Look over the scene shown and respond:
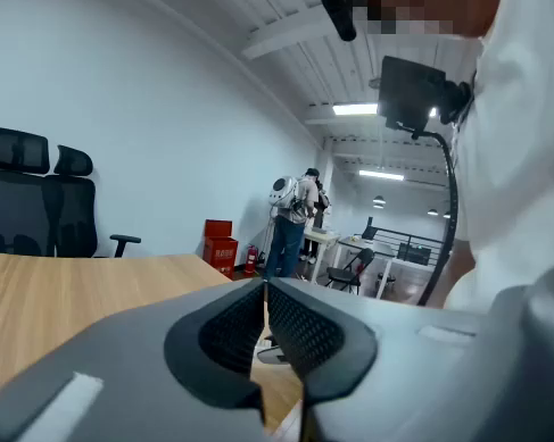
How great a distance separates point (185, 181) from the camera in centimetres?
128.6

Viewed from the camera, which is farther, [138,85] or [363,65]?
[363,65]

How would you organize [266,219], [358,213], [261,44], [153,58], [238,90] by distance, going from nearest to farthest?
[153,58]
[261,44]
[238,90]
[266,219]
[358,213]

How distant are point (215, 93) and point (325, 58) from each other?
1.125 meters

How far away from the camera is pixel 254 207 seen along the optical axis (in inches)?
78.33

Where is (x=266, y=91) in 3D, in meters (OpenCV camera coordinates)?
(-0.109, -1.439, 1.589)

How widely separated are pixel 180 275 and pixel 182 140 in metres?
1.067

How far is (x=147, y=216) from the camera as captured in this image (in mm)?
1118

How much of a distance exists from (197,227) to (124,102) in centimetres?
115.1

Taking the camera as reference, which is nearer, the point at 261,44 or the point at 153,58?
the point at 153,58

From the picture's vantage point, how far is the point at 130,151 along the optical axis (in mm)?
891

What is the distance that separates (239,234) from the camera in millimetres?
1913

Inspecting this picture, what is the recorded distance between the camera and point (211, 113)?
126.2 centimetres

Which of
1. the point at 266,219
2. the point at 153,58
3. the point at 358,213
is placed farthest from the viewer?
the point at 358,213

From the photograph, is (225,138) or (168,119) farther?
(225,138)

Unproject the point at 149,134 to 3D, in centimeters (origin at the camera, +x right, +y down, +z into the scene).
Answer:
(-91.9, -59.9, 95.9)

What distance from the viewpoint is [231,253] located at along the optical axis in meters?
1.610

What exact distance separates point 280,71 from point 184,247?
213.6 centimetres

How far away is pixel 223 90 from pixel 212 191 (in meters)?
0.965

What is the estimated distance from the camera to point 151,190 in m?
1.097

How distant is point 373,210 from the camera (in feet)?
13.196

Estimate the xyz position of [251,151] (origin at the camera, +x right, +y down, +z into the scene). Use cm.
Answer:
(-27.1, -75.0, 174.6)

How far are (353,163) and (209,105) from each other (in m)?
3.136
